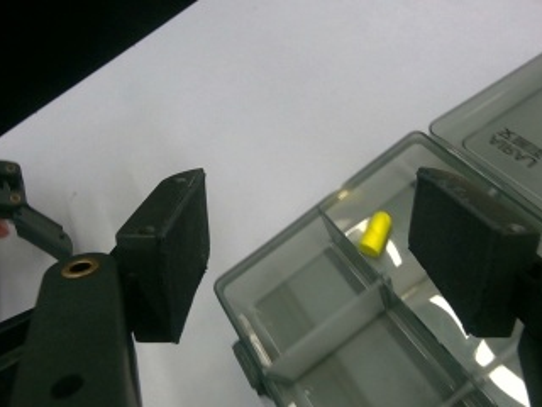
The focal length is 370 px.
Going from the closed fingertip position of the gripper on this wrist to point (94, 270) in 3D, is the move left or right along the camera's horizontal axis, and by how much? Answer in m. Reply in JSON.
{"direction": "left", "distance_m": 0.047}

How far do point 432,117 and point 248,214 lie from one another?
0.136 metres

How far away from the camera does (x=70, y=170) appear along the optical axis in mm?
333

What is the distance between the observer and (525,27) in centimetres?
24.4

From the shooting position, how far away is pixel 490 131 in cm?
19.7

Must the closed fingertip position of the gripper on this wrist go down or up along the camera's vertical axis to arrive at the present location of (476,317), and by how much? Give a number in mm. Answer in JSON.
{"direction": "down", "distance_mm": 18}

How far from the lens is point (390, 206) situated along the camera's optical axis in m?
0.213

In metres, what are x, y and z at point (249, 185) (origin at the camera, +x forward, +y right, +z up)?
(0.256, -0.014, 0.012)

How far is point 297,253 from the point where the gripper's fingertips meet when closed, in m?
0.089

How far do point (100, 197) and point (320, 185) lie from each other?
7.14 inches

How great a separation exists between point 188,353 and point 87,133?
24.4cm

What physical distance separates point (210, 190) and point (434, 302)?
16.1cm

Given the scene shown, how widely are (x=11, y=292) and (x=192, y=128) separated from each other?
18.6cm

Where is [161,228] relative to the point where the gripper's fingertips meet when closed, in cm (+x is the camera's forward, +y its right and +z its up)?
(-3.8, -3.4, 0.2)

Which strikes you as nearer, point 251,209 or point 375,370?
point 375,370

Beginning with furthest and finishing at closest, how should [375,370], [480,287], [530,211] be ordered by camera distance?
[375,370], [530,211], [480,287]

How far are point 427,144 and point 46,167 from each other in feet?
1.088

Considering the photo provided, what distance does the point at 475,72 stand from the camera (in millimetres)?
241

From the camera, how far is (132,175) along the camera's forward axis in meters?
0.301

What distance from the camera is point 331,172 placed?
9.41 inches

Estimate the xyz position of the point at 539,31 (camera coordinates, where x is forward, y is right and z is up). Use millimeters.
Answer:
(239, 181, 116)

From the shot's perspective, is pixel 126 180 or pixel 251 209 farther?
pixel 126 180

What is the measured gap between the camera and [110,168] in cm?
31.4

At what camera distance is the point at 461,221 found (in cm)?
7.9

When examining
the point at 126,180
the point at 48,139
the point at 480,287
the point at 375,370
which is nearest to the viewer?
the point at 480,287

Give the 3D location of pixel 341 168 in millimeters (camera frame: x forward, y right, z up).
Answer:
(237, 46, 22)
